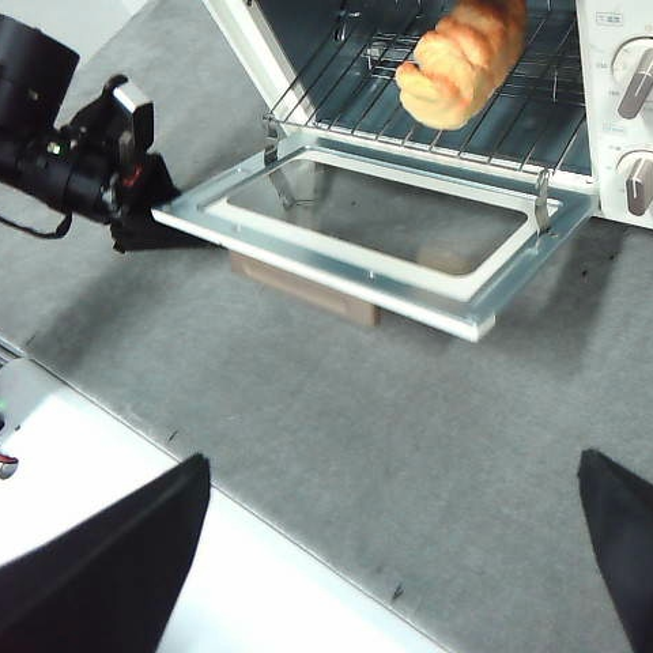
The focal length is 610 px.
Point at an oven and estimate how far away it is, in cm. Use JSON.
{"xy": [623, 112], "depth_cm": 31.4}
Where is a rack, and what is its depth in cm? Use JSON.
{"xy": [343, 91], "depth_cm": 55.1}
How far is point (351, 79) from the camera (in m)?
0.568
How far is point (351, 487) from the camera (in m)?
0.410
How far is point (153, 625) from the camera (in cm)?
9.9
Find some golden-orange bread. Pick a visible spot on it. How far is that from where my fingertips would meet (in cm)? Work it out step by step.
Where the fingertips would meet: at (399, 471), depth ≈ 12.3 cm
Golden-orange bread: at (467, 57), depth ≈ 37.8 cm
Forward = object depth − fingertip depth = 37.8 − 12.3 = 25.5 cm
Right of the fingertips ≈ 4.4 cm
Down from the fingertips ≈ -19.4 cm
Total distance = √(forward² + right² + down²) = √(25.5² + 4.4² + (-19.4)²) = 32.3 cm
